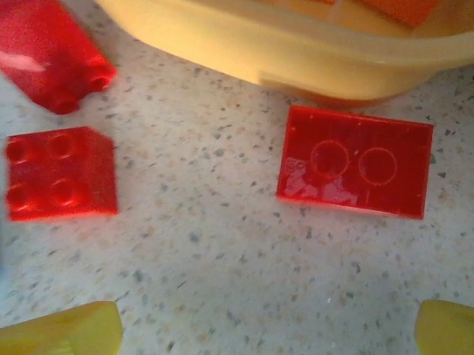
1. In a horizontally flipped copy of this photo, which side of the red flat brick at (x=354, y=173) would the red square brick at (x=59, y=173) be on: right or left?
right
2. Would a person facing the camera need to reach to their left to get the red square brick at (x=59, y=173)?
no
